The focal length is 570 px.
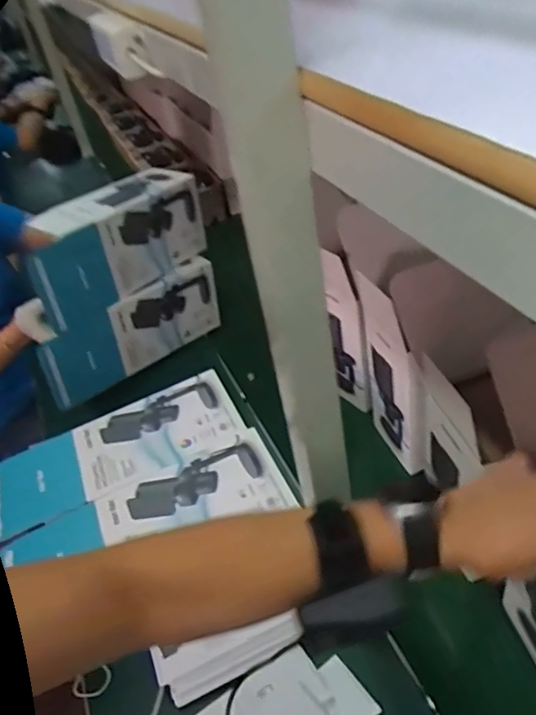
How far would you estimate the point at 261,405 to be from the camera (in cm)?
109.7

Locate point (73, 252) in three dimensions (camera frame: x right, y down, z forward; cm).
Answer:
(-30.9, -16.6, 90.5)

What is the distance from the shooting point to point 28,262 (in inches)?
36.24

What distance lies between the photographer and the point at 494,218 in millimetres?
277

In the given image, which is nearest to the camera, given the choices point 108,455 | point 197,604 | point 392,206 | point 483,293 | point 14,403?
point 392,206

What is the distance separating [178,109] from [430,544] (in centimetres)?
177.1

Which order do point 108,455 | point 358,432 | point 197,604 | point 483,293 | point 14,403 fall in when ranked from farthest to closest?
point 14,403, point 358,432, point 108,455, point 483,293, point 197,604

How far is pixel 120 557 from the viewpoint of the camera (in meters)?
0.38

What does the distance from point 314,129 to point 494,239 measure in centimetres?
10.9

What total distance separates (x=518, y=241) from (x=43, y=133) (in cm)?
247.1

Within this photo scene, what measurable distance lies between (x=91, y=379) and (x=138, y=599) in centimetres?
72.0

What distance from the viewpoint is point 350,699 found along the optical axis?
0.62 meters

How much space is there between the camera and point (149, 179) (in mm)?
1096

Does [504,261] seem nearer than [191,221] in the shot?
Yes

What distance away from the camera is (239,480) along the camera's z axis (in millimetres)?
736

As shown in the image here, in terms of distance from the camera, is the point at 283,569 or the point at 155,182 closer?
the point at 283,569

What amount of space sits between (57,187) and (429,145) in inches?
91.74

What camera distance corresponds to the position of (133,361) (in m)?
1.09

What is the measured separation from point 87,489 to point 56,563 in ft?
1.36

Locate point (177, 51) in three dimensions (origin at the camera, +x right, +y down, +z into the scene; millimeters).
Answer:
(-85, -287, 533)

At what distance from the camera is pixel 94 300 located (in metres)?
0.98

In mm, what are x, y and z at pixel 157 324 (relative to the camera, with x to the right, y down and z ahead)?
(-209, -63, 1080)

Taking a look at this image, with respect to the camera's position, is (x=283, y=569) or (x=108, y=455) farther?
(x=108, y=455)
